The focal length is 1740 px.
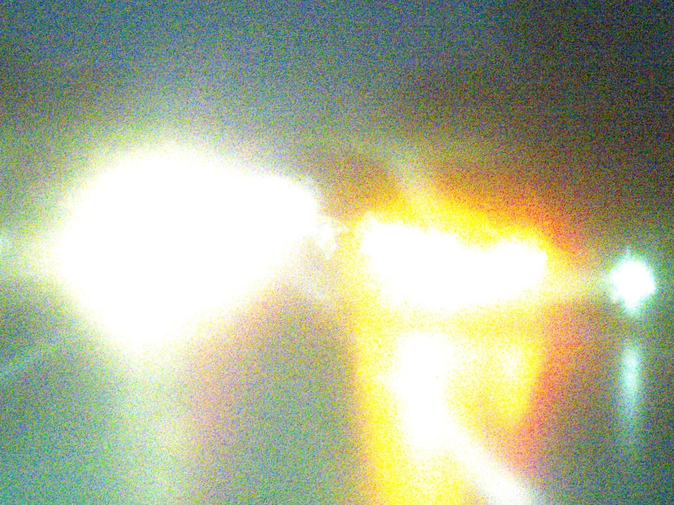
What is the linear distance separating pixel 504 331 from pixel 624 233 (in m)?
3.28

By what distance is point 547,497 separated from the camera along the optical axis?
9207 mm

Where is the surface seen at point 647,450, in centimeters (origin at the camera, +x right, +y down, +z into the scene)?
(476, 301, 2686)

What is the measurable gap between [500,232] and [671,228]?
344cm

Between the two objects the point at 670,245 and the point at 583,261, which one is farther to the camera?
the point at 670,245

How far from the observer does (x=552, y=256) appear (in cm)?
2495

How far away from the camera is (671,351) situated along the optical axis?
2691 cm

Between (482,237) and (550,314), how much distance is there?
4.74 feet

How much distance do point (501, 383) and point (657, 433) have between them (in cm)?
334

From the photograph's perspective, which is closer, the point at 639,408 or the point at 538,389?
the point at 538,389

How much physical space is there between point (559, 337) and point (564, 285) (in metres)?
0.75

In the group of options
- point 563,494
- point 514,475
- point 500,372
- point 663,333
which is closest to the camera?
point 563,494

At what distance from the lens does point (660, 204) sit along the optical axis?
2693 centimetres

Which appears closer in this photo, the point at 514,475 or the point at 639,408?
the point at 514,475

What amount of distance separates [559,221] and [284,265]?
2399 centimetres

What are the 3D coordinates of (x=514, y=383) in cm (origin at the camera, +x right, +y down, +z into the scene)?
(253, 185, 2493)

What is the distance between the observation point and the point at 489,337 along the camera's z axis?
81.7ft

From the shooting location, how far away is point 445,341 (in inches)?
982

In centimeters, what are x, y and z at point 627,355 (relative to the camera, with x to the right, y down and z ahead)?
(448, 158, 2709)

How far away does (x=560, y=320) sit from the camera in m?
24.9

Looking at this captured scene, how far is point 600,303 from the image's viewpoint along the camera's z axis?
27.1 m

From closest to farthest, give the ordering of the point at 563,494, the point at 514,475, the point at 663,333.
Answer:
the point at 563,494
the point at 514,475
the point at 663,333

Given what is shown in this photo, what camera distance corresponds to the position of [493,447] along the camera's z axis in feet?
38.1
